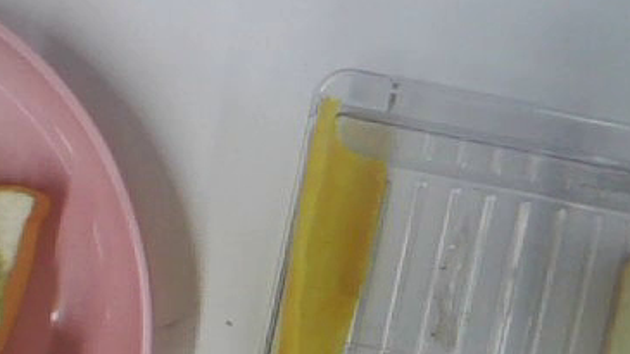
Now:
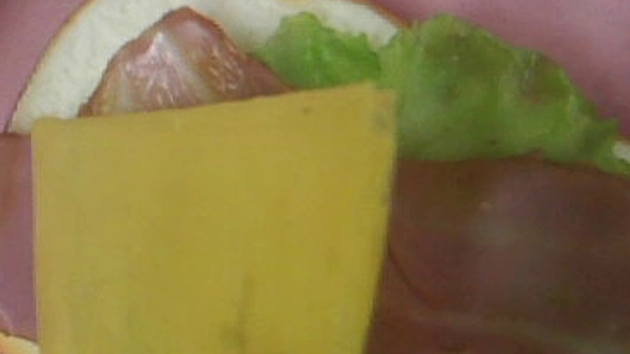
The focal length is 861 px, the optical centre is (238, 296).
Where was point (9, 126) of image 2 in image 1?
out of view
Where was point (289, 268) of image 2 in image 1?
out of view
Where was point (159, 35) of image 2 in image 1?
out of view
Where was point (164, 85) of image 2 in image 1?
out of view
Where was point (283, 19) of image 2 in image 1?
out of view
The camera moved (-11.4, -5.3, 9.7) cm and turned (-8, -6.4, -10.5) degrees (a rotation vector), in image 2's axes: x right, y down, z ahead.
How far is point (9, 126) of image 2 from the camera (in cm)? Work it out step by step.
Same point in image 1: out of view, so can't triangulate
Depth by eye: about 17.4 cm
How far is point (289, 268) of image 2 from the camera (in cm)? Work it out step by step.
Same point in image 1: out of view, so can't triangulate
Depth by eye: about 10.1 cm
